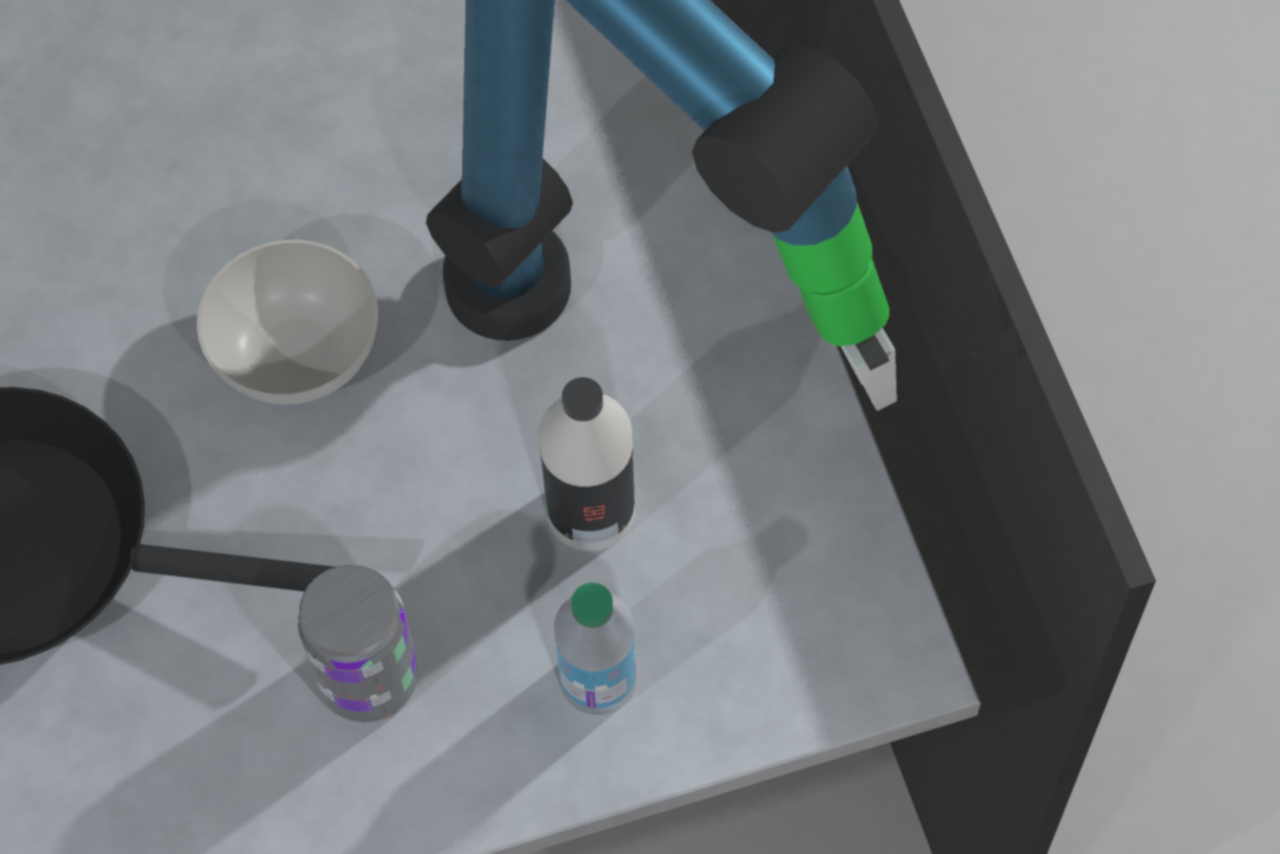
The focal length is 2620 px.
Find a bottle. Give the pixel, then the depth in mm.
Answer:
(587,467), 1932 mm

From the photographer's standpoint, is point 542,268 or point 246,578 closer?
point 246,578

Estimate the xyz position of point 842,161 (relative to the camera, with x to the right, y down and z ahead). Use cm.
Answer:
(12.5, -16.4, 161.4)

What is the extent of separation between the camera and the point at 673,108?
2.246 metres

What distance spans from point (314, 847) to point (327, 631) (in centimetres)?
17.9

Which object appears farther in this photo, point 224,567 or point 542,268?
point 542,268

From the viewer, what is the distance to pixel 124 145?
2.237 m

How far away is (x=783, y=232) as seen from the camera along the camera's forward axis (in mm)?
1661

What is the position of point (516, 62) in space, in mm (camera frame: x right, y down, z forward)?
(-85, -250, 1795)

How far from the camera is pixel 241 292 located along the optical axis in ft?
7.012

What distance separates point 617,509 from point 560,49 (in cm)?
47.7

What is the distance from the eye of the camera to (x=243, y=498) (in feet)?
6.835

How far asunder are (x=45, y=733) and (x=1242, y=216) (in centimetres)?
176.8

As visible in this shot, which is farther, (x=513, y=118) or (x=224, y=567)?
(x=224, y=567)

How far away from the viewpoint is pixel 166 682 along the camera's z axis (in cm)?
201.3

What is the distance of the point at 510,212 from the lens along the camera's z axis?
1.999 meters

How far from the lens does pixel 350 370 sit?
6.789 ft

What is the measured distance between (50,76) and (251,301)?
1.005 ft
